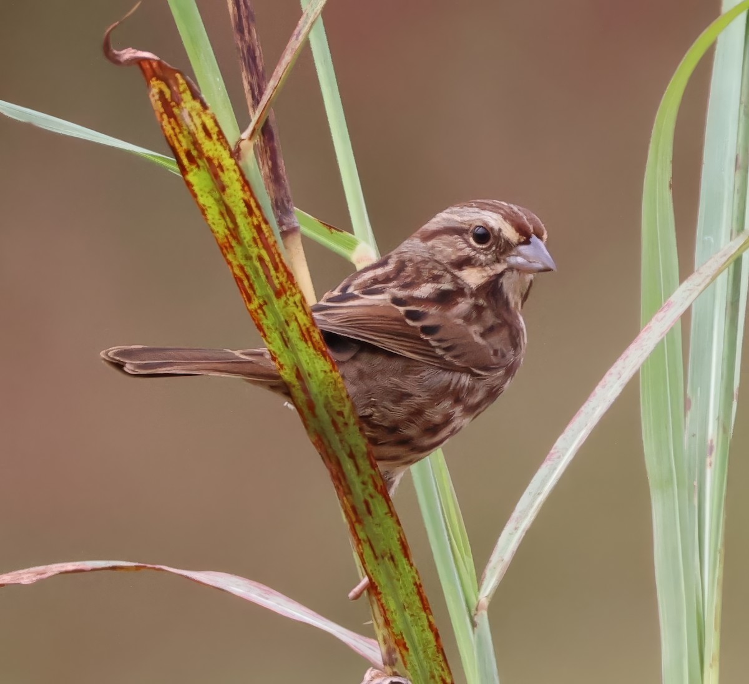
width of the brown streaked bird?
(A) 0.057 m
(B) 0.117 m
(C) 0.240 m
(D) 0.494 m
=> A
